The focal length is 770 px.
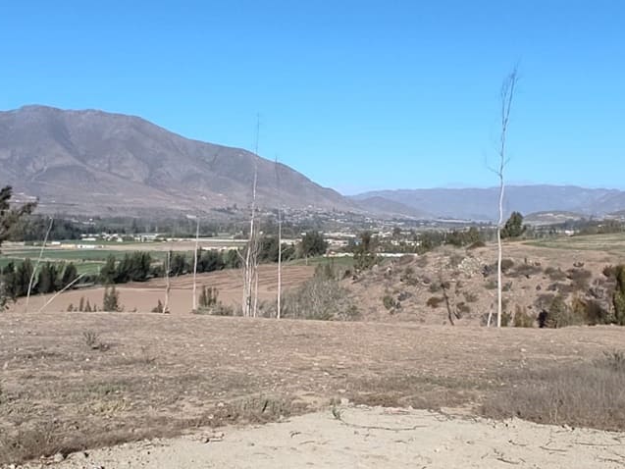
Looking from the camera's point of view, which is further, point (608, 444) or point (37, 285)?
point (37, 285)

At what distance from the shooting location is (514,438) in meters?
7.08

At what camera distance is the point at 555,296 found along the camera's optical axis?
3423 centimetres

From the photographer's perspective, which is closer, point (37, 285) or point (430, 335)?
point (430, 335)

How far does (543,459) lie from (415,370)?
4.77 m

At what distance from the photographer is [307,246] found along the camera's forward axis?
2576 inches

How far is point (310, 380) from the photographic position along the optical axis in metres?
10.0

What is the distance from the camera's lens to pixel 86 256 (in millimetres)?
74230

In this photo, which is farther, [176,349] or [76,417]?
[176,349]

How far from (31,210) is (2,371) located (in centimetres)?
2704

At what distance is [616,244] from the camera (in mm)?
43779

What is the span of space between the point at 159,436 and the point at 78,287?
172ft

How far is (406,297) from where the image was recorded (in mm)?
39022

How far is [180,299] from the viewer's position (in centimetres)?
4798

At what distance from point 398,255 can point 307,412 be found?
4721 centimetres

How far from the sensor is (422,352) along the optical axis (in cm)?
1305

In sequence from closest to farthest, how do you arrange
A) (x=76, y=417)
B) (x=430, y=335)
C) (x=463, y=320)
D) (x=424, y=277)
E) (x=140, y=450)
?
1. (x=140, y=450)
2. (x=76, y=417)
3. (x=430, y=335)
4. (x=463, y=320)
5. (x=424, y=277)

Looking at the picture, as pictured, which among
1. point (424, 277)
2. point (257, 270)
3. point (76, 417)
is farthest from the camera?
point (424, 277)

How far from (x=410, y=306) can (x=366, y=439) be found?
102ft

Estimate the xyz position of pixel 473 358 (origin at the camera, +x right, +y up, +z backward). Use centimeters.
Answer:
(263, -203, -1253)

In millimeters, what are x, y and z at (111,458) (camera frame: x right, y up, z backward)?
(-1596, -1780, -6089)

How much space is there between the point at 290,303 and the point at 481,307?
889 centimetres

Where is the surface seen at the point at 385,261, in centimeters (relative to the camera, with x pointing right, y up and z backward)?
(465, -173, -4908)
